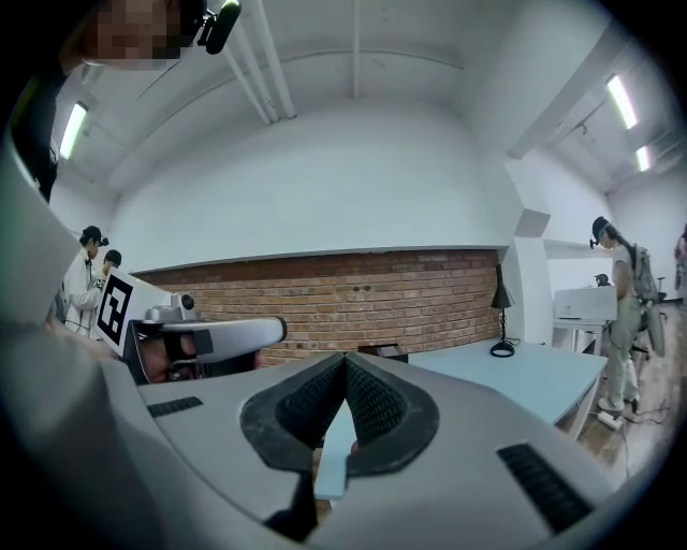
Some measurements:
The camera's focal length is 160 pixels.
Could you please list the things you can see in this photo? In view are a light blue table, a black desk lamp, a brick wall section, gripper devices, a black-and-white marker, ceiling lights and several people.
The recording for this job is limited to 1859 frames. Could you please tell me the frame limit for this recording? 1859 frames.
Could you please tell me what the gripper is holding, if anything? Nothing that can be seen.
Along the viewing direction, how far away is the spot at pixel [243, 175]? In centimeters, please. 105.8 centimetres
How far back from the lens is the brick wall located at [354, 291]? In centimeters, please. 102.3 centimetres
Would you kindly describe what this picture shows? This is a fisheye view from a gripper in a white-walled room with a brick section, a pale blue table with a black lamp, and people working on both sides.
